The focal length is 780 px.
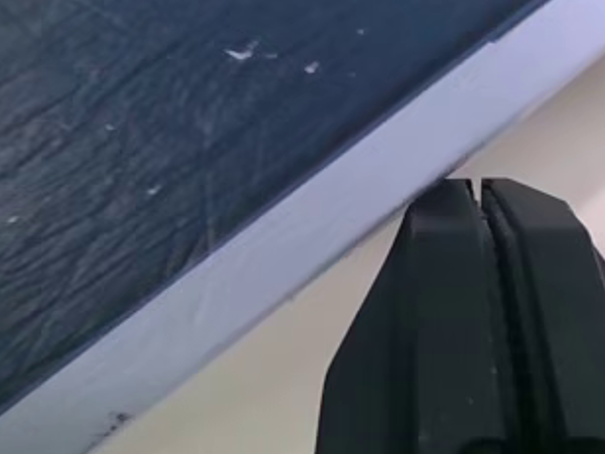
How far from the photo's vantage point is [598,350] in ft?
0.210

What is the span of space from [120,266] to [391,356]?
3.3cm

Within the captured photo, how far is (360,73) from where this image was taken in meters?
0.088

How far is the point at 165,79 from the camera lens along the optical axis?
8.8 centimetres

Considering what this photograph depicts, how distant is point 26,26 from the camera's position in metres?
0.088

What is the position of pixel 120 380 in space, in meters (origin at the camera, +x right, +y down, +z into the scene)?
(-0.018, 0.015, 0.084)

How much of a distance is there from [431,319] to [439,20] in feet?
0.124

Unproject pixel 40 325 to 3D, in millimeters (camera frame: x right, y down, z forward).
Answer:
(-27, 10, 86)

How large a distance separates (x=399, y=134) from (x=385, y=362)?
27 mm

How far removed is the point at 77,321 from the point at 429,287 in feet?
0.126

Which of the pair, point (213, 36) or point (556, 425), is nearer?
point (556, 425)

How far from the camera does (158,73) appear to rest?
0.289 ft

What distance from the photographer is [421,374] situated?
6.4 centimetres

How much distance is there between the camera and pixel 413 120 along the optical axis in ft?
0.276

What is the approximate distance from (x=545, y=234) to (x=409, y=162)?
1.8 cm

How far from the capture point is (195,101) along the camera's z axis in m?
0.088

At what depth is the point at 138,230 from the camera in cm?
8.7

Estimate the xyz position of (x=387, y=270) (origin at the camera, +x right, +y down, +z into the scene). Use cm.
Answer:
(0.8, 0.4, 7.6)

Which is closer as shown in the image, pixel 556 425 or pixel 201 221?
pixel 556 425

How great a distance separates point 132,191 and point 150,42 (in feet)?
0.055
